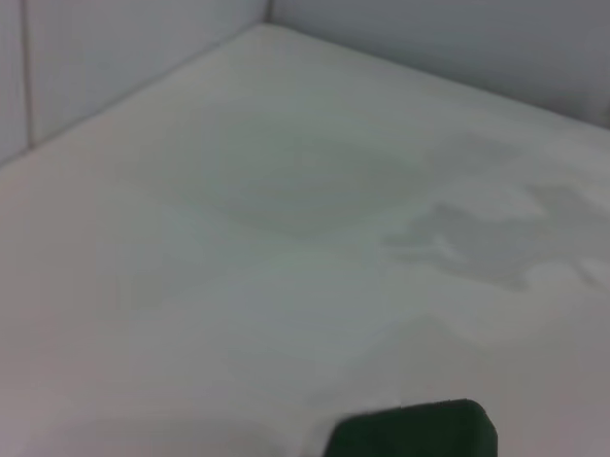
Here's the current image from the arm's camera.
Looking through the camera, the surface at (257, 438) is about 12 inches away.
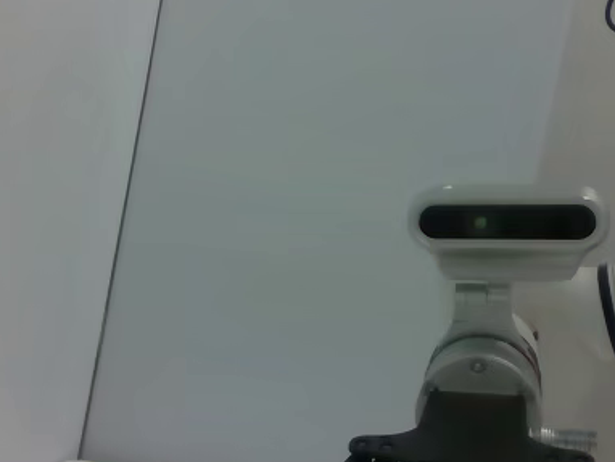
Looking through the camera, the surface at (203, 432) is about 38 inches away.
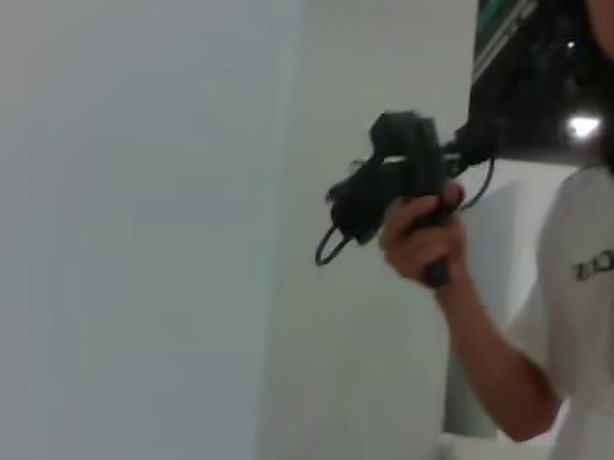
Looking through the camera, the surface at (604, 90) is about 47 inches away.
